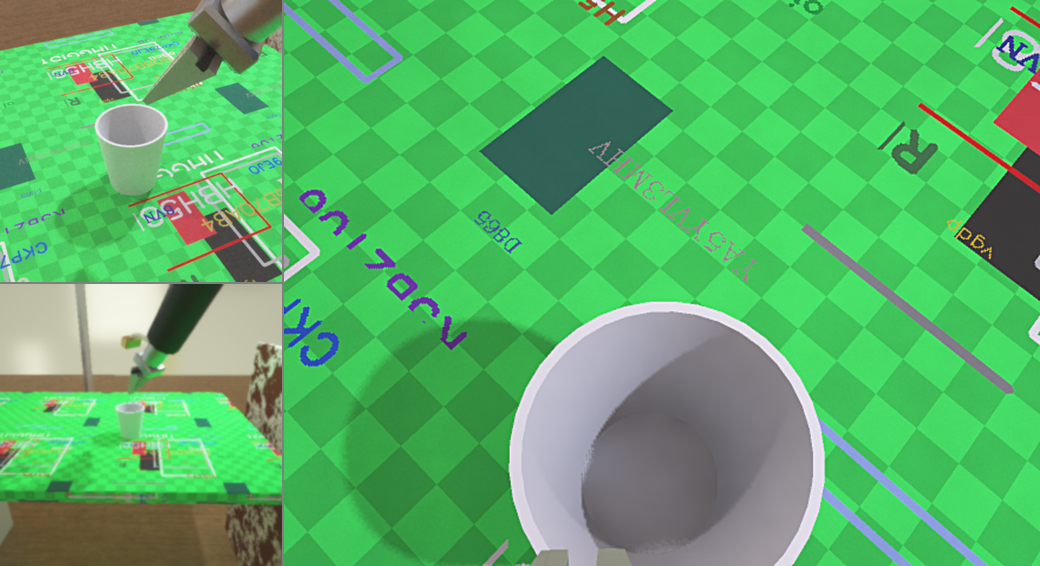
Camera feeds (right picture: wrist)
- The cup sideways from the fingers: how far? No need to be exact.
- Just about 19 mm right.
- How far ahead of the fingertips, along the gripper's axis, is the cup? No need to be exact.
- Approx. 127 mm.
